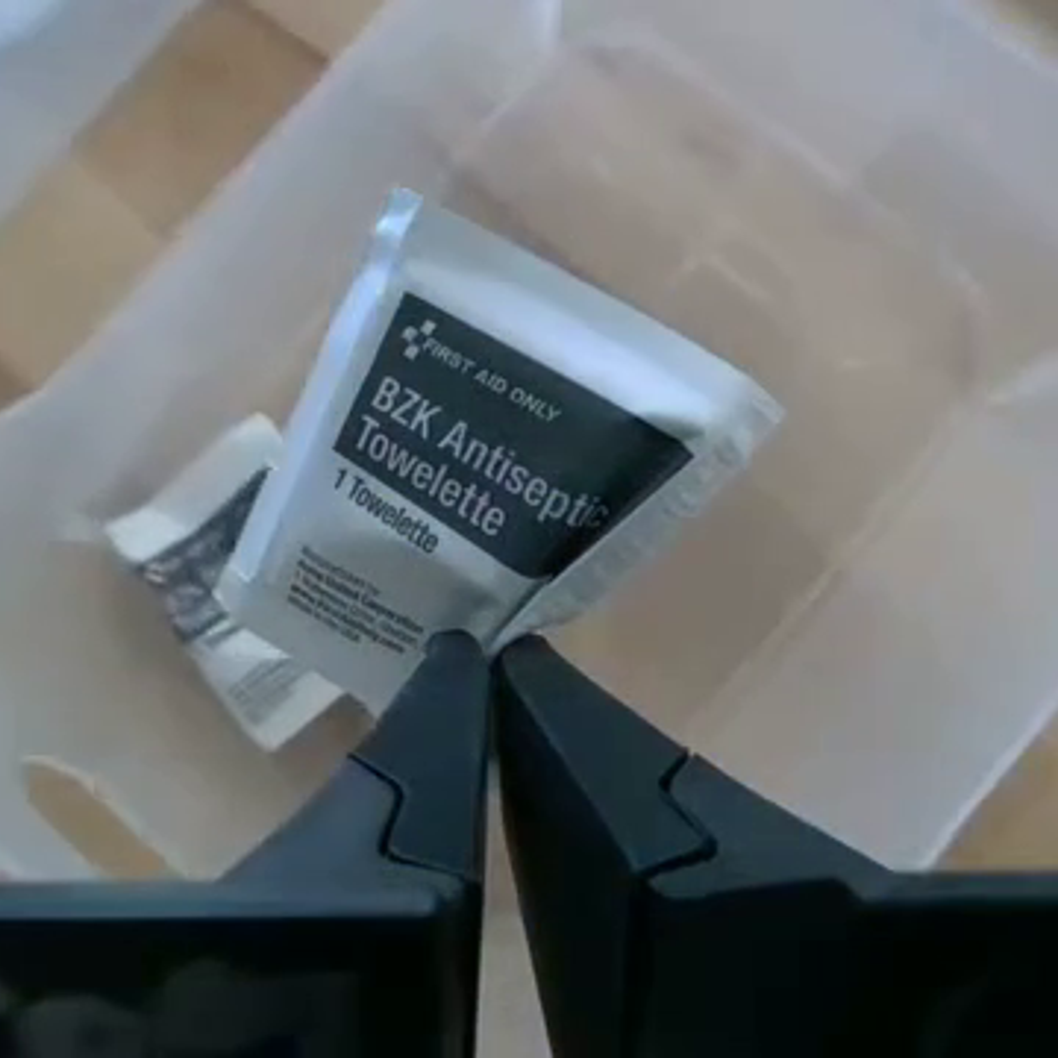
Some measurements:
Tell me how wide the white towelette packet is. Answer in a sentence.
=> Side to side, the width of the white towelette packet is about 4.2 cm.
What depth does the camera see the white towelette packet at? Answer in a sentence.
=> Looking through the camera, the white towelette packet is about 10.5 cm away.
